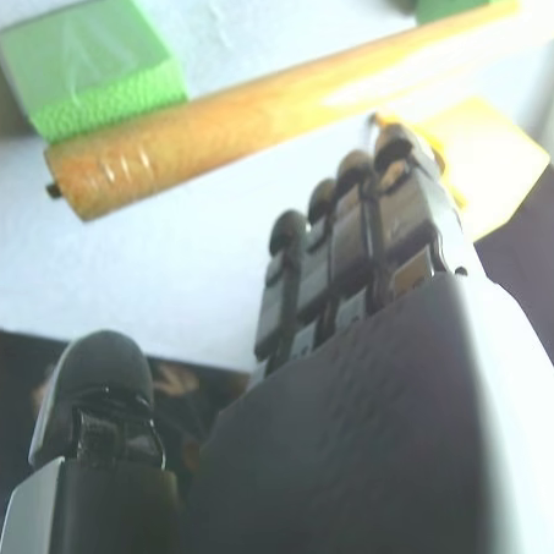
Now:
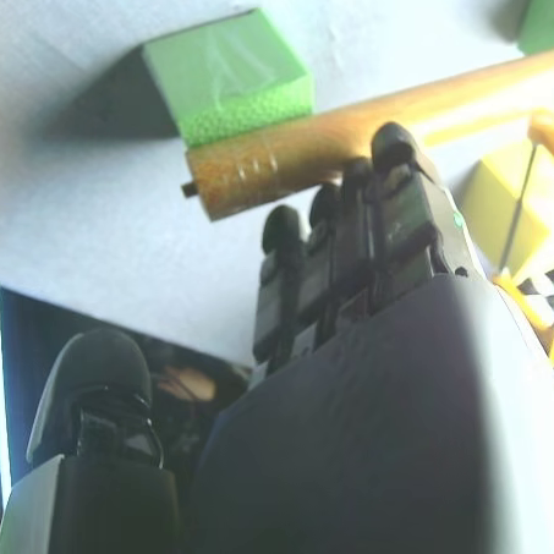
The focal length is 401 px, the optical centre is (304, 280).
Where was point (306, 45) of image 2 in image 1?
[187, 26]
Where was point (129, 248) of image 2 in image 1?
[29, 255]
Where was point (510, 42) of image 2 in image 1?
[408, 14]
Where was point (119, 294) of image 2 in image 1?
[29, 303]
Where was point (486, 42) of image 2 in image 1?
[382, 15]
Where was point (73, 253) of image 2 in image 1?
out of view
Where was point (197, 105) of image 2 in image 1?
[50, 99]
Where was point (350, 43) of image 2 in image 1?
[236, 22]
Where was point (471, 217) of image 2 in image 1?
hidden
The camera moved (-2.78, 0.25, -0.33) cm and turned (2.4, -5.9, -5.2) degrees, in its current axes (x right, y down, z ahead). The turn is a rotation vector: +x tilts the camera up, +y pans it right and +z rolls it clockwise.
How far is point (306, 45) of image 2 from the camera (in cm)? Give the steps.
In image 1: (187, 26)
Lens distortion: small
Corrected for the turn = (187, 26) rotated by (-2.4, 5.9, 5.2) degrees = (254, 47)
Parallax in x = 254 - 306 = -52 px
Pixels from centre = 254 - 304 = -50 px
Depth = (focal length · move right - pixels from centre · move ahead) / parallax = (401 · (-2.78) - (-50) · (-0.33)) / (-52) = (-1114.78 - 16.5) / (-52) = -1131.28 / (-52) = 21.8 cm
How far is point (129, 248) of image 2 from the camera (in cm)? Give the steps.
In image 1: (29, 255)
Lens distortion: small
Corrected for the turn = (29, 255) rotated by (-2.4, 5.9, 5.2) degrees = (89, 251)
Parallax in x = 89 - 129 = -40 px
Pixels from centre = 89 - 304 = -215 px
Depth = (focal length · move right - pixels from centre · move ahead) / parallax = (401 · (-2.78) - (-215) · (-0.33)) / (-40) = (-1114.78 - 70.95) / (-40) = -1185.73 / (-40) = 29.6 cm
